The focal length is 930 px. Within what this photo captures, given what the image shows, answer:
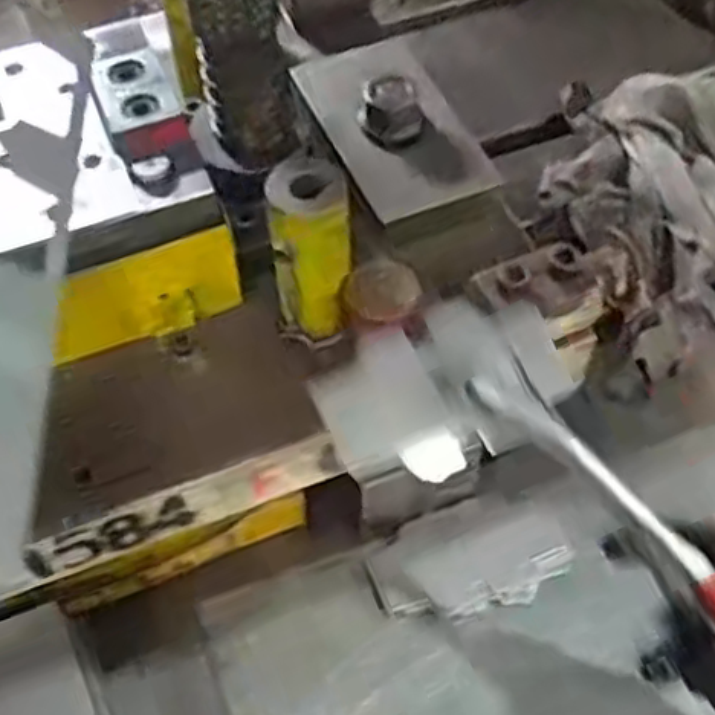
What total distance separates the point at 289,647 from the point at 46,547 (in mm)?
162

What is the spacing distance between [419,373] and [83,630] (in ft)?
0.887

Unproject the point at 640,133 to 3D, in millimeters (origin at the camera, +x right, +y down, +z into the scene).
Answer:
(216, -170, 719)

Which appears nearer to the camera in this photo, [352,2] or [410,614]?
[410,614]

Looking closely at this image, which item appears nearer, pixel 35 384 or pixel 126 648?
pixel 35 384

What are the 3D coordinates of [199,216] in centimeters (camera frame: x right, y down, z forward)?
(-8.0, -7.2, 47.5)

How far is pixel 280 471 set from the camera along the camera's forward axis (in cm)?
48.8

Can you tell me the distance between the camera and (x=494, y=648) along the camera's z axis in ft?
1.757

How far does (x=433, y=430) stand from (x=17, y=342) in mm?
177

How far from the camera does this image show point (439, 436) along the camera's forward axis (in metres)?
0.401

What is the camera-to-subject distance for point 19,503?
0.368 metres

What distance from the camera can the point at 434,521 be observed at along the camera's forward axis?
1.892 feet

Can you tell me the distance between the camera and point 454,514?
0.579 meters

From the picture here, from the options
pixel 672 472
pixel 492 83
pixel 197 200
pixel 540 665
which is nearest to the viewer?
pixel 197 200

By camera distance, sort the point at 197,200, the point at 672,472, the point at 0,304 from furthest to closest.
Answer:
the point at 672,472, the point at 197,200, the point at 0,304

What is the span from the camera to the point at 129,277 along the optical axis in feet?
1.598

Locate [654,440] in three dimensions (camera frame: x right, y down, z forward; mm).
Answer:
(201, 57, 633)

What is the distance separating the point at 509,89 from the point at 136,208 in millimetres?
500

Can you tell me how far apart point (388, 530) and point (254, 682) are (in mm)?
120

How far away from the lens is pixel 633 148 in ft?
2.359

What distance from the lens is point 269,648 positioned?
54.6cm

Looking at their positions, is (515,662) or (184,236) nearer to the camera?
(184,236)

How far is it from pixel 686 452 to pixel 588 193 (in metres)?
0.224
